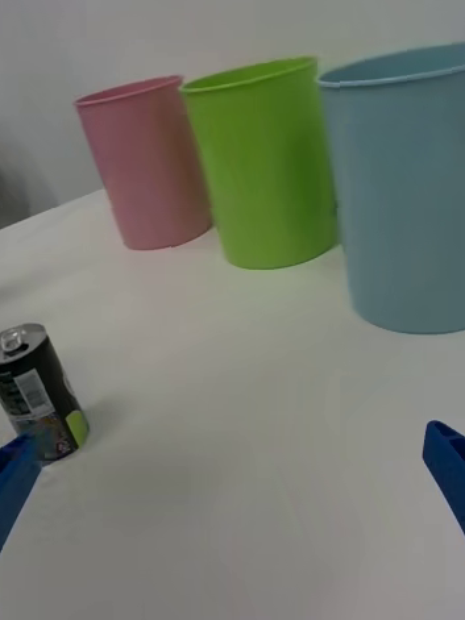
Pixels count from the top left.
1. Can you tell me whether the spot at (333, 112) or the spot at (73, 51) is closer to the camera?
the spot at (333, 112)
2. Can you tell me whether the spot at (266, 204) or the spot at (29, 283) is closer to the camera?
the spot at (266, 204)
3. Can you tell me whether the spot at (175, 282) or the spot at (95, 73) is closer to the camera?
the spot at (175, 282)
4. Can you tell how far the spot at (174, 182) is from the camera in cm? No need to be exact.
73 cm
